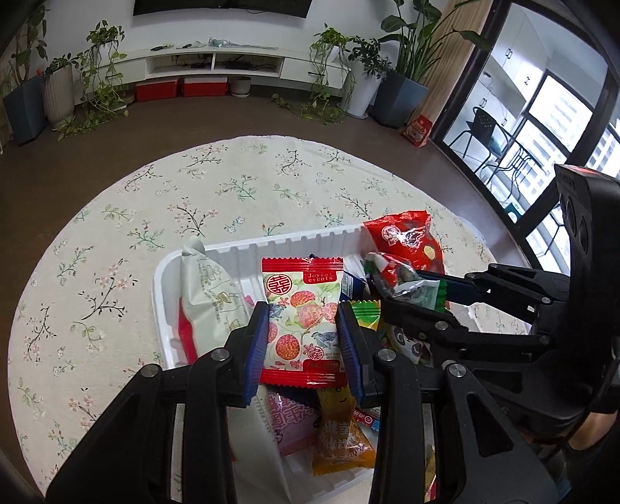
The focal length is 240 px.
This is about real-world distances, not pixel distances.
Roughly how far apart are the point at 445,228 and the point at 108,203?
44.7cm

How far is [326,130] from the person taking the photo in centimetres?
146.5

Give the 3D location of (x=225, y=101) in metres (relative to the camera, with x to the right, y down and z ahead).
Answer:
(-0.549, -1.043, 1.400)

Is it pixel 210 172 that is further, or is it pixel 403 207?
pixel 403 207

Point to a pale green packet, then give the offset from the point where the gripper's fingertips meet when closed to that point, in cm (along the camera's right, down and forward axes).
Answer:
(209,294), offset (-5.5, -0.8, 0.2)

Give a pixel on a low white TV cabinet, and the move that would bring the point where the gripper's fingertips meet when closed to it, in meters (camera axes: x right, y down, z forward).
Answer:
[217,64], offset (-0.612, -1.360, 1.127)

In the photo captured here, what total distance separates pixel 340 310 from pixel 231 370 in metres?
0.059

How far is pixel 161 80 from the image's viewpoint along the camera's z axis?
115.9 centimetres

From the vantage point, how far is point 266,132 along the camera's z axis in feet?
4.095

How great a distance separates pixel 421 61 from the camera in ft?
4.421

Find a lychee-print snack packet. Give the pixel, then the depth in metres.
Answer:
[302,310], 0.114 metres

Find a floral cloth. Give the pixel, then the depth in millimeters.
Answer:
(116, 252), 166 millimeters

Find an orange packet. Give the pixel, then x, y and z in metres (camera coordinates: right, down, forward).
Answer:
(341, 438), at (0.020, 0.096, 0.092)

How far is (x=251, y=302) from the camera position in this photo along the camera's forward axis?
0.179 meters

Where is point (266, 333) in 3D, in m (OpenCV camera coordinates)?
(-0.017, 0.040, 0.108)

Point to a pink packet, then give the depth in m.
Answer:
(288,426), 0.103 m

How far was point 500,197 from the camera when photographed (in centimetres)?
180.8

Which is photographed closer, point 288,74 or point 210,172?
point 210,172

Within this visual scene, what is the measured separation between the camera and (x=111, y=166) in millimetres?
816

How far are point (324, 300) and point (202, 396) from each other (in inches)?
2.96

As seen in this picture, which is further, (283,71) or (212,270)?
(283,71)

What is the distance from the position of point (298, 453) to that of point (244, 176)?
264 millimetres

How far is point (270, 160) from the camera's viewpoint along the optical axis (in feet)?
0.941
